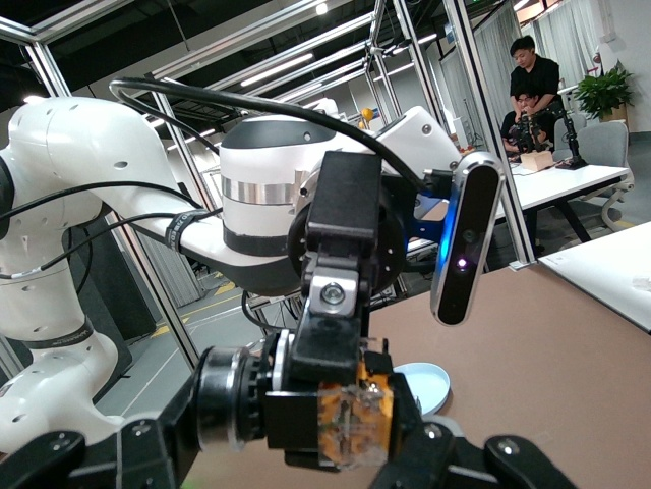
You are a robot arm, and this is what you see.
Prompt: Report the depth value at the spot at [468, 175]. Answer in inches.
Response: 7.4 in

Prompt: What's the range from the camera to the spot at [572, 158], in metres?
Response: 2.144 m

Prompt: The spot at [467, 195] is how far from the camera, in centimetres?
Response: 19.1 cm

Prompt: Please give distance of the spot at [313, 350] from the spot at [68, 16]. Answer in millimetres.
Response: 1471 mm

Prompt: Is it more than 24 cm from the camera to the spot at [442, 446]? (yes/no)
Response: no

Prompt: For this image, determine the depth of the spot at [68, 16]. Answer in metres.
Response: 1.157 m

